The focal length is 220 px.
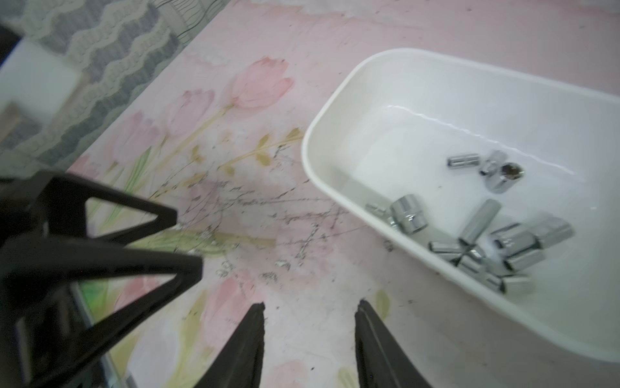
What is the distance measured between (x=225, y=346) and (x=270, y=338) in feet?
0.535

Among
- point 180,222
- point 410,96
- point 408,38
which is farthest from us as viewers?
point 408,38

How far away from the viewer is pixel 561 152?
0.620 ft

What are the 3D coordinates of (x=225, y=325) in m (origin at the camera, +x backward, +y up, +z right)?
(-0.224, -0.129, -0.084)

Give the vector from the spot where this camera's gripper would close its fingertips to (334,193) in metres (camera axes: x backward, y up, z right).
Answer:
(-0.080, 0.049, 0.021)

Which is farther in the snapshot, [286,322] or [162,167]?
[162,167]

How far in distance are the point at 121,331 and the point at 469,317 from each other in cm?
23.9

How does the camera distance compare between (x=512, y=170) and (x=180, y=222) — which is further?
(x=180, y=222)

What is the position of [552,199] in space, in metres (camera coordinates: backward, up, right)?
(-0.190, -0.007, 0.216)

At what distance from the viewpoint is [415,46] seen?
308 millimetres

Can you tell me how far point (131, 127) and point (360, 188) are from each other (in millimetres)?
441

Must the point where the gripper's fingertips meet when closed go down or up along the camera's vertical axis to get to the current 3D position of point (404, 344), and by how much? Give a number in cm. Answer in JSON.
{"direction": "down", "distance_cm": 6.9}

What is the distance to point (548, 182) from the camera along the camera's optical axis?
196mm

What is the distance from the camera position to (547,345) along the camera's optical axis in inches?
6.30

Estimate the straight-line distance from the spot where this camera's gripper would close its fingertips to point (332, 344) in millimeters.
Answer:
127

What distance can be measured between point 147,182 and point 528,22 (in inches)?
22.24

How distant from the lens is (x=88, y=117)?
0.437 meters

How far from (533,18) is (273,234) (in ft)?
1.346

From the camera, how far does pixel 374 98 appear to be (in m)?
0.253

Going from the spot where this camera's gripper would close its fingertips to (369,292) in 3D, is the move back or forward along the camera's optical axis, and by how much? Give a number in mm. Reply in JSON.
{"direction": "forward", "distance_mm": 107}

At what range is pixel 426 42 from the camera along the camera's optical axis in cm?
30.4

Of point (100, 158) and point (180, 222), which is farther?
point (100, 158)

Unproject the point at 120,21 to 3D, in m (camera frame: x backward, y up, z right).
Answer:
(-0.410, 0.299, -0.353)

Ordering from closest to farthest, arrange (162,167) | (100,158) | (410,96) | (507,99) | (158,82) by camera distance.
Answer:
1. (507,99)
2. (410,96)
3. (162,167)
4. (100,158)
5. (158,82)

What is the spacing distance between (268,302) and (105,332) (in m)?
0.137

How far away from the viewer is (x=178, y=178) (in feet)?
1.068

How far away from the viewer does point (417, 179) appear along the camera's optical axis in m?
0.230
